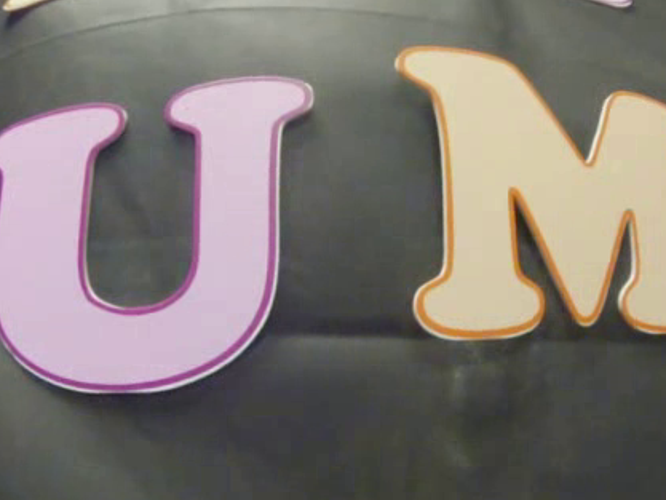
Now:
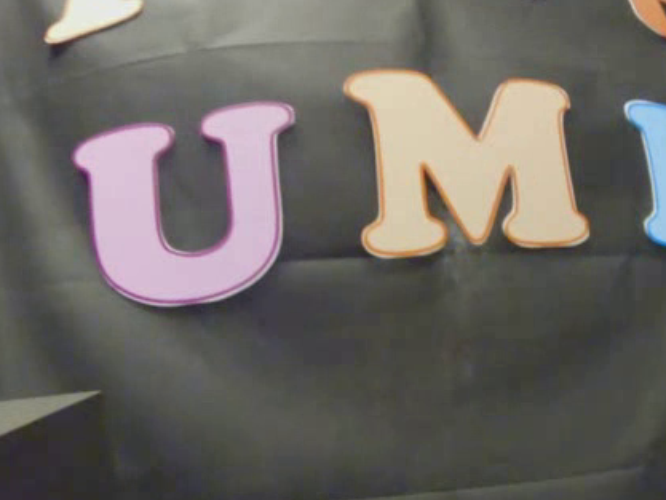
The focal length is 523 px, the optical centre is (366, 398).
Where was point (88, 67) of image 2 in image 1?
[41, 36]
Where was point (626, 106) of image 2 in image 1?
out of view
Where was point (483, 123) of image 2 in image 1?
[591, 143]
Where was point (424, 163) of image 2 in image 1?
[514, 190]
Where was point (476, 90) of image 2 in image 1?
[574, 99]
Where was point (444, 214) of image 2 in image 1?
[540, 275]
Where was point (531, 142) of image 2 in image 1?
[650, 179]
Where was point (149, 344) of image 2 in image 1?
[56, 448]
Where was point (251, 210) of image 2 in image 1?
[230, 242]
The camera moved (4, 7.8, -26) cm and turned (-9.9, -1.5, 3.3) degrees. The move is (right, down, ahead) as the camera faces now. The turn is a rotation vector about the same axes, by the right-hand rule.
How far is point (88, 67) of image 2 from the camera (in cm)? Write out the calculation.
Same point in image 1: (41, 36)
Lens distortion: too large to triangulate
Estimated depth ≈ 52.4 cm
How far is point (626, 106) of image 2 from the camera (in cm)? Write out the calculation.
Same point in image 1: out of view, so can't triangulate
Estimated depth ≈ 62.4 cm
